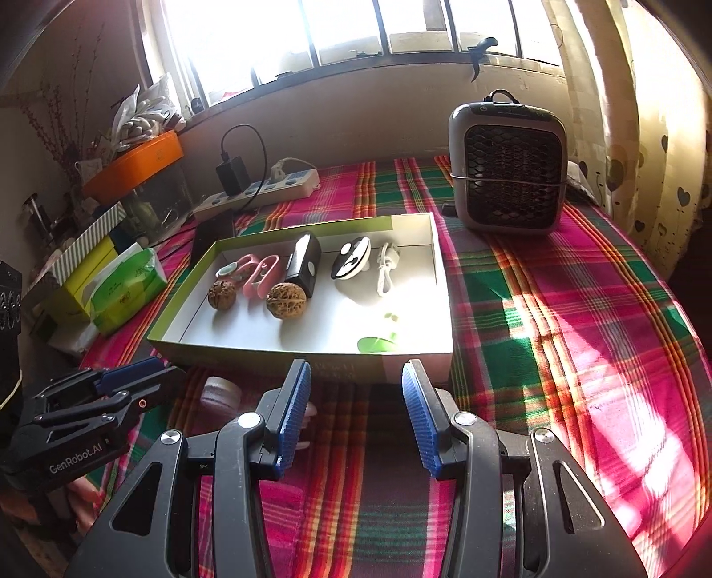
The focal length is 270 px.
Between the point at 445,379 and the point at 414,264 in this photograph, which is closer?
the point at 445,379

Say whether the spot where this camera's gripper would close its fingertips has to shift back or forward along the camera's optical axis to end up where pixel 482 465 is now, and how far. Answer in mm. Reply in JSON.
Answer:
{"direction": "back", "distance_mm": 73}

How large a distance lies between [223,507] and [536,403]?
0.549 feet

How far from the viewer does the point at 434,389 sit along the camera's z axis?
9.4 centimetres

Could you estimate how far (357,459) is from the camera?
13.5cm

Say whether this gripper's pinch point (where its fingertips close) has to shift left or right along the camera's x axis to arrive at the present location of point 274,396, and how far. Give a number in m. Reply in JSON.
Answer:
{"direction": "left", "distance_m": 0.030}

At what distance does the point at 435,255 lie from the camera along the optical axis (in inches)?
8.49

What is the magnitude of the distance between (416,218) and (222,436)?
22.5 cm

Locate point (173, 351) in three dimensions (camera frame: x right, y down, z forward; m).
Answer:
(-0.149, 0.044, 0.188)

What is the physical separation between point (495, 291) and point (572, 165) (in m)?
0.303

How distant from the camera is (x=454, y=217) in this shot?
0.293 meters

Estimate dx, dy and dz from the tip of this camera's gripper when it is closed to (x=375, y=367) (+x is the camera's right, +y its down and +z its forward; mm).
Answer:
(11, 2, 20)

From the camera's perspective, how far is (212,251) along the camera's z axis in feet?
0.924

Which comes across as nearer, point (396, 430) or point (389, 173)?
point (396, 430)

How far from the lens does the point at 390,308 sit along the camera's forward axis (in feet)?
0.686

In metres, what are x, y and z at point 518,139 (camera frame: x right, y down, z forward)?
(0.141, -0.136, 0.175)

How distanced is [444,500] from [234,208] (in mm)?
502

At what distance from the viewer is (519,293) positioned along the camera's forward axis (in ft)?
0.634

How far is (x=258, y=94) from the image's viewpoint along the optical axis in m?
0.434

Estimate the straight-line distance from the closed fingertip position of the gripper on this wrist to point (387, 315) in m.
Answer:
0.052

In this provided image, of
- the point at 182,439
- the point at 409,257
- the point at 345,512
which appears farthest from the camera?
the point at 409,257

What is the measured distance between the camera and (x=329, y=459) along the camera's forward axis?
0.138 meters

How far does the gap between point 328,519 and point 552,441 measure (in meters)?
0.118

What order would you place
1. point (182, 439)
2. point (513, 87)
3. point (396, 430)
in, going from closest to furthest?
point (182, 439), point (396, 430), point (513, 87)

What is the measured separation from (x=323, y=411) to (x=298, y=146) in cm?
53.6

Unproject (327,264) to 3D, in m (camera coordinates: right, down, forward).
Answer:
(-0.026, -0.033, 0.265)

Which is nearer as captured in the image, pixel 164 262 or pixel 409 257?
pixel 409 257
